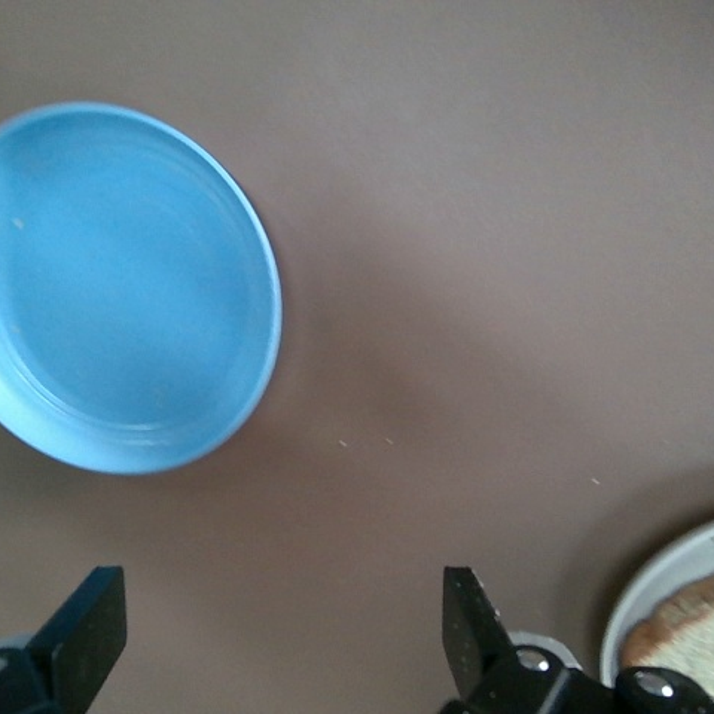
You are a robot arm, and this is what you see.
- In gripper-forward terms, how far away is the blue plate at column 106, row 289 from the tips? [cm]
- Something like 17.1 centimetres.
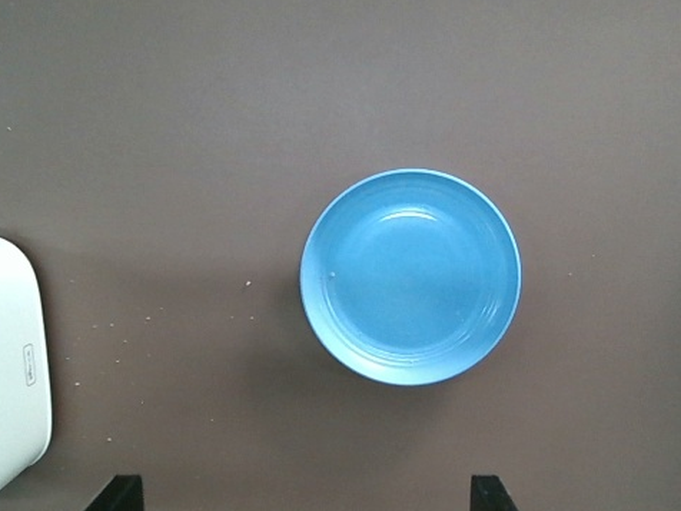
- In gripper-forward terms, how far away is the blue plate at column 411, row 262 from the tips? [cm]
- Something like 35.5 centimetres.
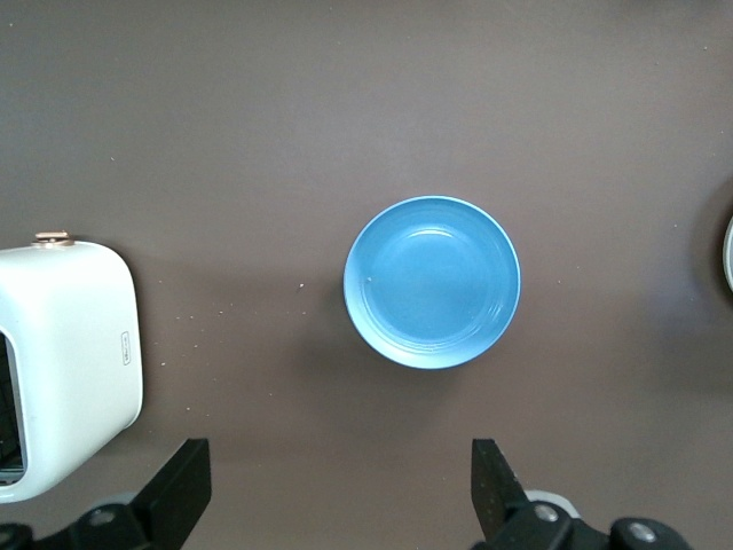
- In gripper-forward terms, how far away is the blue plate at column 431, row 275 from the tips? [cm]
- Something like 35.6 centimetres.
